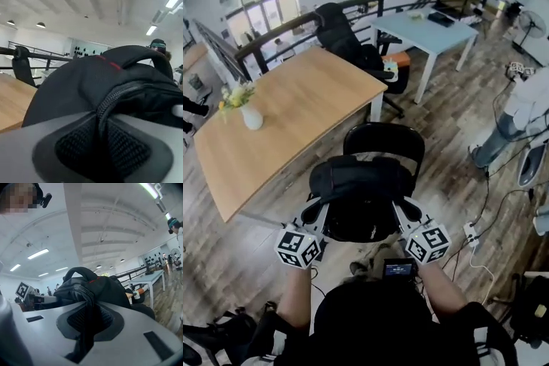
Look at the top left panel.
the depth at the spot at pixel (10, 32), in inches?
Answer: 234.6
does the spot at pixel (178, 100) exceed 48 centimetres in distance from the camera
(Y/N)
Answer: N.
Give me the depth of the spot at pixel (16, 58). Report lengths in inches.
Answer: 42.8
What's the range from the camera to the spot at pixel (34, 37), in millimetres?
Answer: 6066
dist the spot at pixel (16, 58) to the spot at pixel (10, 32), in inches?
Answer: 295.2
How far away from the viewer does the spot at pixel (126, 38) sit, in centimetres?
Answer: 548.2
